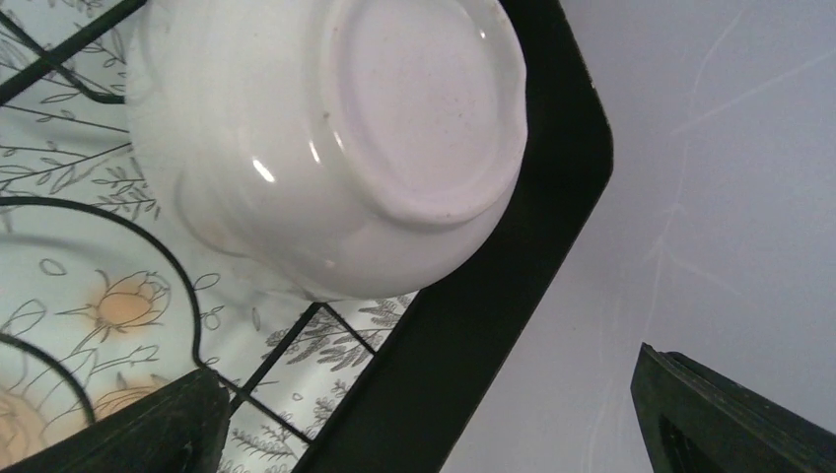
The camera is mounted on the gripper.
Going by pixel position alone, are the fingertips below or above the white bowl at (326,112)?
The fingertips appear below the white bowl at (326,112) in the photo.

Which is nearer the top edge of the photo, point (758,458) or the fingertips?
The fingertips are closer to the top edge than point (758,458).

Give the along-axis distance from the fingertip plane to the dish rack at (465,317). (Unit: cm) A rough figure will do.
Around 4 cm to go.

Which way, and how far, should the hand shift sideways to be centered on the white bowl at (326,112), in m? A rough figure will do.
0.02 m to the left, approximately.

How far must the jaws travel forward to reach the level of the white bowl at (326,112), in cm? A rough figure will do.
Approximately 1 cm.

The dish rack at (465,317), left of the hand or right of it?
Right, no doubt.

